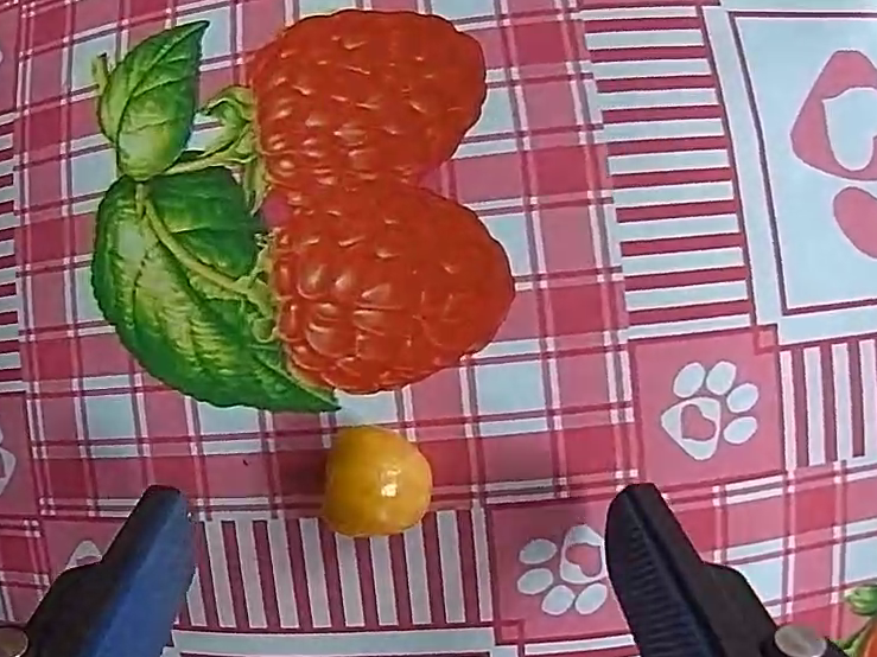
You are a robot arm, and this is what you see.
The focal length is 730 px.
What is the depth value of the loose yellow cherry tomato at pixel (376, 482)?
11.9 centimetres.
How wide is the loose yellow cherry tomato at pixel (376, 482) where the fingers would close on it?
1.9 centimetres.
